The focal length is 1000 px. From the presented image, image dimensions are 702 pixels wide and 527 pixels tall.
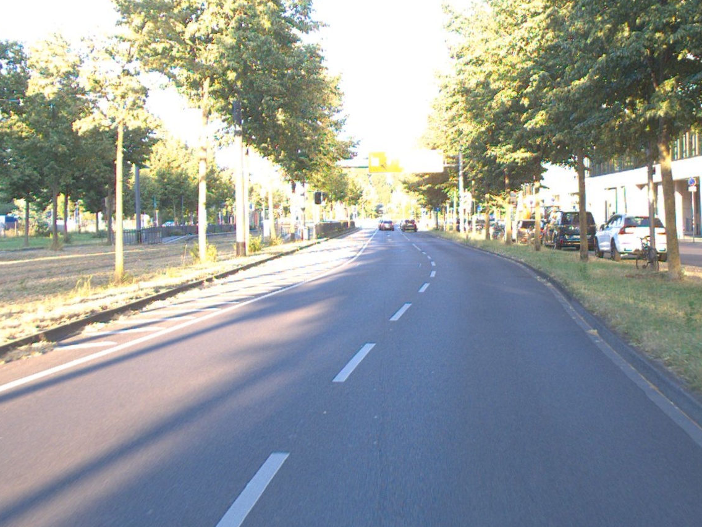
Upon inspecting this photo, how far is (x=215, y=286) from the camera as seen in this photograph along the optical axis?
2194 cm

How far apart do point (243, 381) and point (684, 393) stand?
3.94 meters

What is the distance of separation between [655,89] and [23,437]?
1611 centimetres

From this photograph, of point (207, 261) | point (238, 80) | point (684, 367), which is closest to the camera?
point (684, 367)

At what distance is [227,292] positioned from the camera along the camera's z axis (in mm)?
19850

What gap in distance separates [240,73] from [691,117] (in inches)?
591

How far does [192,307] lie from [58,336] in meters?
4.16

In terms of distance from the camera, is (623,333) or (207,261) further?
(207,261)

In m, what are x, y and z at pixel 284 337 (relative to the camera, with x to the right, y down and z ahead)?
(-0.83, 0.88, 12.72)

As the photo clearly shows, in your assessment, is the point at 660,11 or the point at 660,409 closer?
the point at 660,409

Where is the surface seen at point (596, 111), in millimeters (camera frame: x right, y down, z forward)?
(6239, -3665, 24859)

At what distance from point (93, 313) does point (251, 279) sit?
9.10m

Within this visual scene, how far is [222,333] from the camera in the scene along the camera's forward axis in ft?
43.3

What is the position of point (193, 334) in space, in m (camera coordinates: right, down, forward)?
(-2.03, 0.87, 13.17)

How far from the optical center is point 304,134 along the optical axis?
4197 centimetres

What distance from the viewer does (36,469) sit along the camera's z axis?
20.2 feet

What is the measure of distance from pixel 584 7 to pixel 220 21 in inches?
531

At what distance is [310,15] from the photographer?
32308 mm

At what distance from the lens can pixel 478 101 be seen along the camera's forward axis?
41.9m

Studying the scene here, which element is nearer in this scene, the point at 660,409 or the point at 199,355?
the point at 660,409

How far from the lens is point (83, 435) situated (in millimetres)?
7184

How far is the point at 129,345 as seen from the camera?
12.0 meters

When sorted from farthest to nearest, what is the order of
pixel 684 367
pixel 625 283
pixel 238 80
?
pixel 238 80 → pixel 625 283 → pixel 684 367
